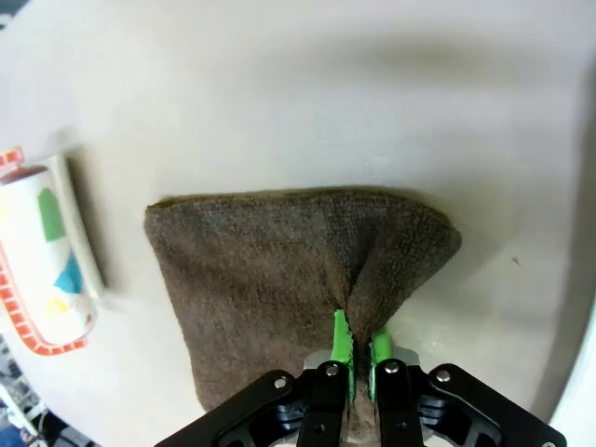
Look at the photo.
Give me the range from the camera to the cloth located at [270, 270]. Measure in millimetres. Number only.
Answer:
159
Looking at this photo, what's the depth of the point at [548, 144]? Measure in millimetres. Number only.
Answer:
101
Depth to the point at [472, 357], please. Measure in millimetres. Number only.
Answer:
142
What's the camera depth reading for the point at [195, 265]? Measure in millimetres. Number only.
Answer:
173
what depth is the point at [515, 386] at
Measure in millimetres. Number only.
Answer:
139
